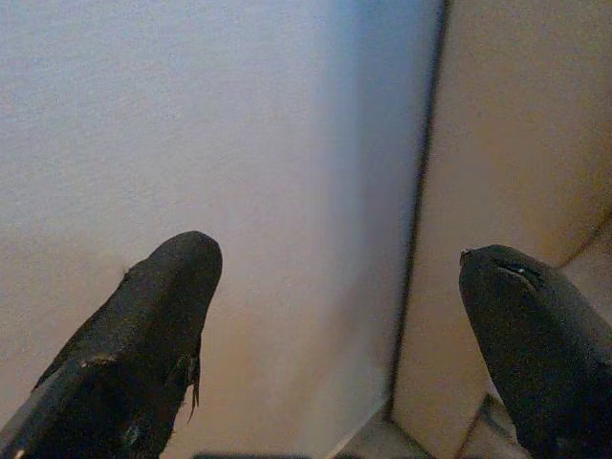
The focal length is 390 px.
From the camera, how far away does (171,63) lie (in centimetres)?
17.2

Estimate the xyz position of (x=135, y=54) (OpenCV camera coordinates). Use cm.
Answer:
(-7.0, -7.4, 16.1)

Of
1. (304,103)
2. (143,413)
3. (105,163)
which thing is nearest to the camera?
(143,413)

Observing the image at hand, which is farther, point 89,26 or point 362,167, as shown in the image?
point 362,167

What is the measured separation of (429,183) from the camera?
38.4cm

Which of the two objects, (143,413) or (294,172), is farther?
(294,172)

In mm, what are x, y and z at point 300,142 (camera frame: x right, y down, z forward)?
(-3, -58, 249)

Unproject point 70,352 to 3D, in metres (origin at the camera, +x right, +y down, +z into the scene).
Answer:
(-0.035, 0.018, 0.059)

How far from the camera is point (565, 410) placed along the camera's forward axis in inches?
2.52

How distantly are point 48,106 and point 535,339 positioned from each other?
17.5cm

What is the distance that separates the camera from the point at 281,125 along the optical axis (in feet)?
0.759

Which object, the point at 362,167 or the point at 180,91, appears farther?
the point at 362,167

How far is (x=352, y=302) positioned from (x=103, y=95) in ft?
1.022

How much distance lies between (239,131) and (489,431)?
21.73 inches

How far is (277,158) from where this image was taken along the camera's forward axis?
243 mm

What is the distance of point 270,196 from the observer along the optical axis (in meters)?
0.255

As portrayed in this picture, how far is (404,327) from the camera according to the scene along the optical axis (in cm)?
55.8

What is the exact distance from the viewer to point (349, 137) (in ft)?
0.919

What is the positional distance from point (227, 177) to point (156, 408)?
169 mm

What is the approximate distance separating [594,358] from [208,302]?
0.076m

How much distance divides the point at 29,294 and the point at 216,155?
109 millimetres

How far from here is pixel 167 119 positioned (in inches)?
7.18

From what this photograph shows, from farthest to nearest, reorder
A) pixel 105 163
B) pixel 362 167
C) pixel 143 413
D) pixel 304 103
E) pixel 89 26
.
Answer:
pixel 362 167 → pixel 304 103 → pixel 105 163 → pixel 89 26 → pixel 143 413
